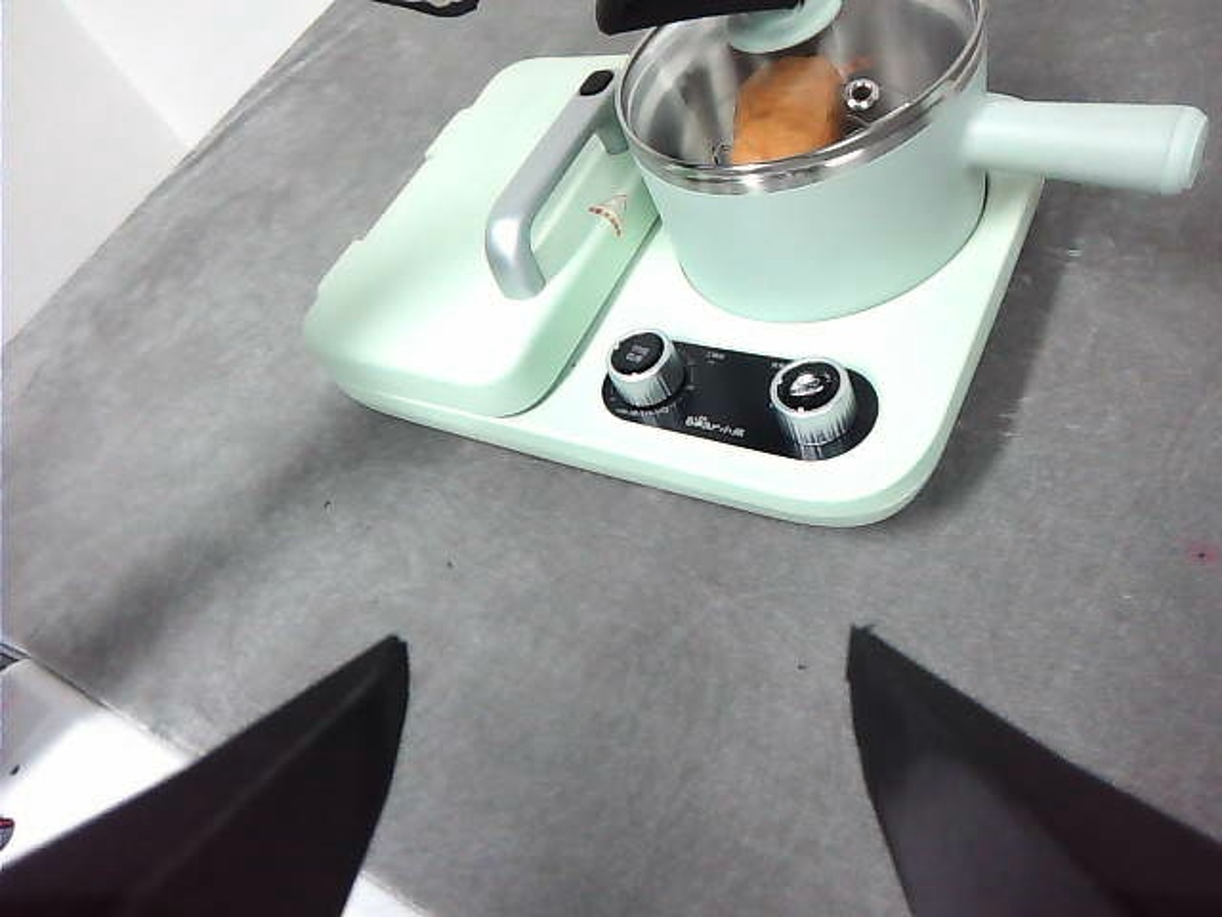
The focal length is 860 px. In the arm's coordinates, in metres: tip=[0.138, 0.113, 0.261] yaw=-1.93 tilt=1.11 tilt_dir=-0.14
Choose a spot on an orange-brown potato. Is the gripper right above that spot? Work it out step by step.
Orange-brown potato: at (783, 111)
Where the gripper would land: below the image
Error right in the image ≈ 0.030 m
Error up in the image ≈ 0.286 m
Image right, in the arm's axes = (cos(yaw), sin(yaw)) = (cos(-1.93), sin(-1.93)) = (-0.352, -0.936)
Image up, in the arm's axes = (-sin(yaw), cos(yaw)) = (0.936, -0.352)
Move = error right × image right + error up × image up = 0.030 × (-0.352, -0.936) + 0.286 × (0.936, -0.352) = (0.257, -0.129) m
Target = tip + move = (0.138, 0.113) + (0.257, -0.129) = (0.395, -0.016) m
Length of the move = √(0.257² + (-0.129)²) = 0.288 m
Lined up (within 0.02 m)? 0.288 ≥ 0.02, so no
